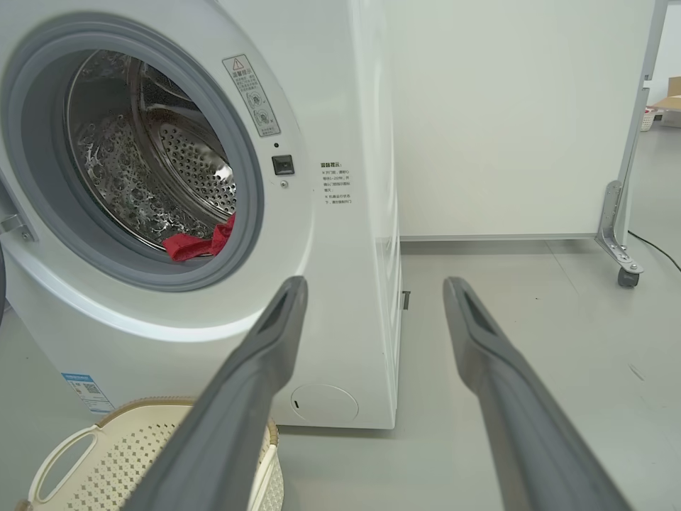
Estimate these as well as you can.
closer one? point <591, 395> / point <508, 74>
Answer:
point <591, 395>
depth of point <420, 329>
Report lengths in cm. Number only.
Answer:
77.3
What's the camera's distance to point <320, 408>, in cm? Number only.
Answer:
53.5
